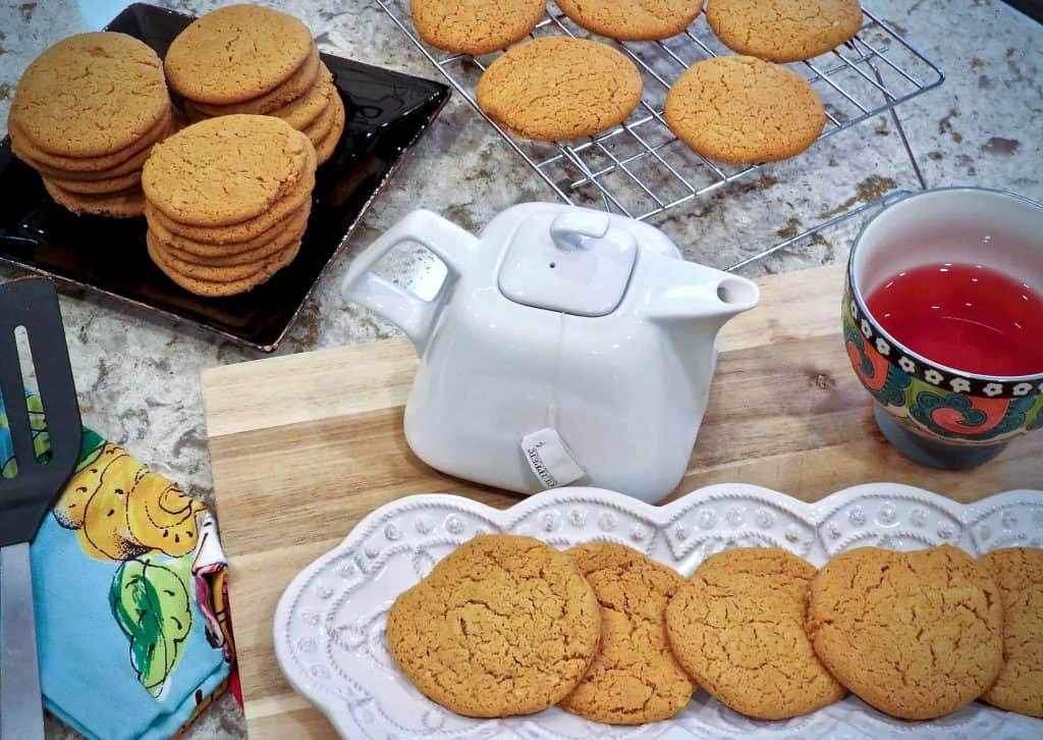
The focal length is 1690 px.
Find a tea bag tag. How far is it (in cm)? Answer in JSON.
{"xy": [550, 459], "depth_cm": 73.1}
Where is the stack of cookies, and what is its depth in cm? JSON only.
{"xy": [227, 203], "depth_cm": 83.0}
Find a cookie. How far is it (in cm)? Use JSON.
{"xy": [497, 628], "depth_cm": 67.8}
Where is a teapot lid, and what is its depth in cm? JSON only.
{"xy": [568, 262], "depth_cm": 70.5}
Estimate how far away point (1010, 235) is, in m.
0.751
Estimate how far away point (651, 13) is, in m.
0.939
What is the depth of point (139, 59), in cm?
90.1
